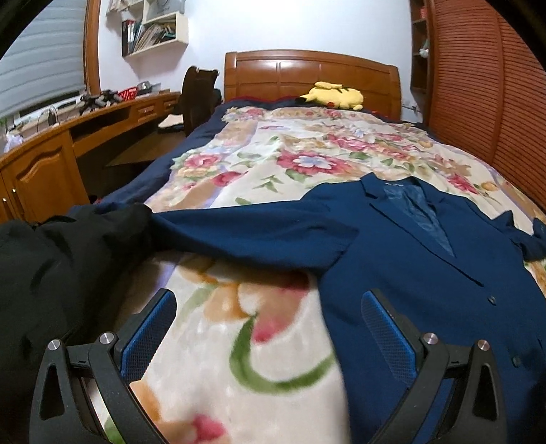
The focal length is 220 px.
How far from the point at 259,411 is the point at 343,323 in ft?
0.344

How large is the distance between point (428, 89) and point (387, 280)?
5.129ft

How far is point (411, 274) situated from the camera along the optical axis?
198 mm

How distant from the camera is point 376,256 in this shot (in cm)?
22.1

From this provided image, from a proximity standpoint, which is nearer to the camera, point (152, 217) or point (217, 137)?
point (152, 217)

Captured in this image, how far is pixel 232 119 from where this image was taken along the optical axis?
102.4 centimetres

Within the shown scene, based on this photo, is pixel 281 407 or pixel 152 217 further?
pixel 152 217

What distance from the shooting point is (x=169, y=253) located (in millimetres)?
261

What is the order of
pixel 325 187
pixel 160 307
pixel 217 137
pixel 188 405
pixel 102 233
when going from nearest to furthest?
pixel 160 307, pixel 188 405, pixel 102 233, pixel 325 187, pixel 217 137

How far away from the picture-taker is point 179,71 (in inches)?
52.62

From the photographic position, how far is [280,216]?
0.274m

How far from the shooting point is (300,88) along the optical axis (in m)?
1.328

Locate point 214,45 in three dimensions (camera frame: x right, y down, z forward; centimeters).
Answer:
(-42.9, -135.5, 125.0)

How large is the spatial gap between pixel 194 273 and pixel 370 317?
0.647 ft

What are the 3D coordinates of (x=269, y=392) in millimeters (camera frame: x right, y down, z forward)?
(-2, 131, 133)

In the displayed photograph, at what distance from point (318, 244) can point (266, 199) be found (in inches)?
6.04

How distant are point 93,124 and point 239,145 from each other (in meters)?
0.787

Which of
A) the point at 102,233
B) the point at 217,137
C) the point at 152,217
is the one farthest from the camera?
the point at 217,137

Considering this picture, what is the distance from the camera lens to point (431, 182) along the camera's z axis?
1.543ft

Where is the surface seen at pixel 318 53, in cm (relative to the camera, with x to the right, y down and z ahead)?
(33.2, -120.8, 122.3)

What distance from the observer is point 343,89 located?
120.8 centimetres

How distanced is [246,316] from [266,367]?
54 millimetres

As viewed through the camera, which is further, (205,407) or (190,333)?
(190,333)
